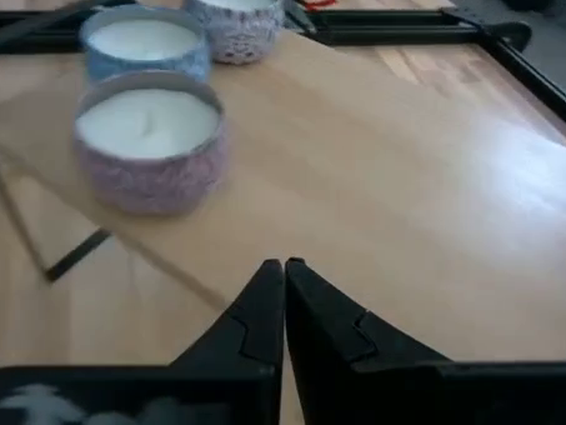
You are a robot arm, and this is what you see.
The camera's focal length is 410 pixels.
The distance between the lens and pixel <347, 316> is 7.5cm.
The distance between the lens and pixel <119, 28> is 19.3cm.
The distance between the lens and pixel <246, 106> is 22.2cm.
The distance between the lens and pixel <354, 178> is 19.9cm.
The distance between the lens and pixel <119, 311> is 28.5cm.
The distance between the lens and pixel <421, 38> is 61.8cm.
